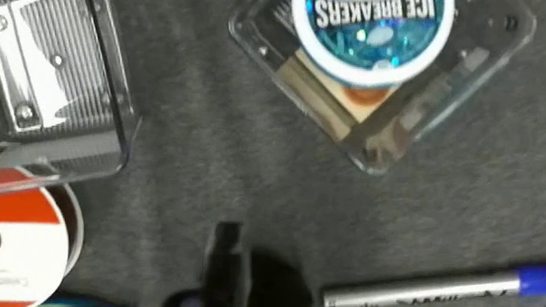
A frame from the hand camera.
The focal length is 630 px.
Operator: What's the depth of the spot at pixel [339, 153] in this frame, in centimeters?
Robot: 36.7
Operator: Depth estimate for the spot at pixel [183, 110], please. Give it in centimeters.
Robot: 36.3
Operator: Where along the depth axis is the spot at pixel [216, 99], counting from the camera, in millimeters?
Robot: 360
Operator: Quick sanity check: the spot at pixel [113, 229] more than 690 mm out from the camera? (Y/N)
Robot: N
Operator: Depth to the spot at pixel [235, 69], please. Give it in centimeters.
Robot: 35.6
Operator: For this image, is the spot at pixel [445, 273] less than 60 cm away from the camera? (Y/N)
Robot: Y
